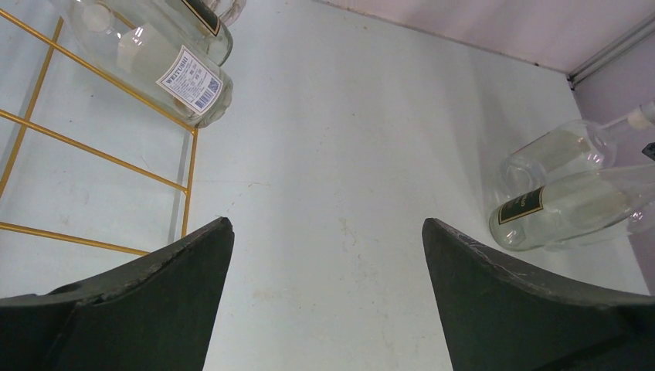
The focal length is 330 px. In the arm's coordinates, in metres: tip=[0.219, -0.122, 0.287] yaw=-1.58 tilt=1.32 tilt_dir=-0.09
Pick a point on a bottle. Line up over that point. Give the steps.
Bottle: pixel (130, 39)
Spot straight below the gripper: (253, 295)
Error right in the image ≈ -0.154 m
Error up in the image ≈ 0.222 m
Image right, in the arm's axes = (cos(yaw), sin(yaw)) = (cos(-1.58), sin(-1.58)) = (-0.009, -1.000)
Image up, in the arm's axes = (-sin(yaw), cos(yaw)) = (1.000, -0.009)
Move = error right · image right + error up · image up = -0.154 · (-0.009, -1.000) + 0.222 · (1.000, -0.009) = (0.223, 0.152) m
New position = tip + move = (0.219, -0.122) + (0.223, 0.152) = (0.442, 0.030) m
Distance to move = √(0.223² + 0.152²) = 0.270 m
Already lined up (within 0.02 m)? 0.270 ≥ 0.02, so no
